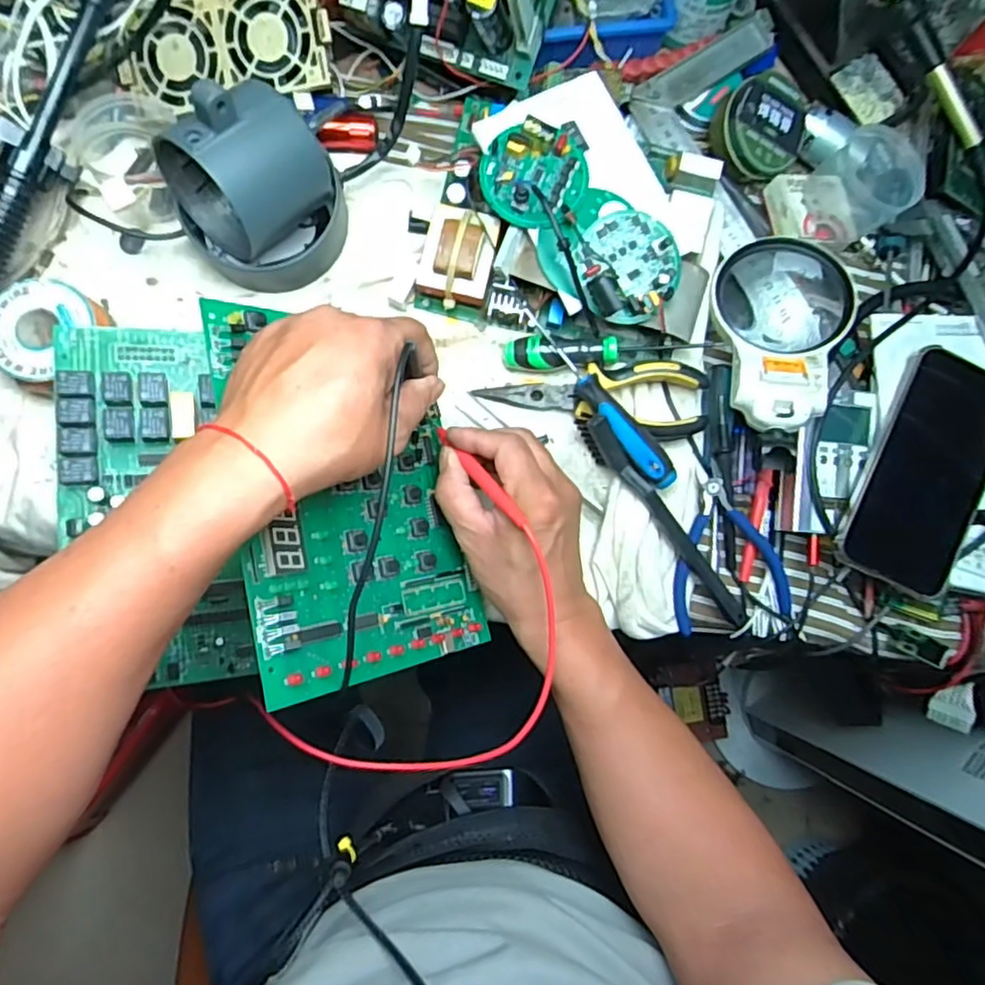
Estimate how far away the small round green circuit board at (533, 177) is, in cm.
42.7
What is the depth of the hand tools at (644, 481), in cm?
44.1
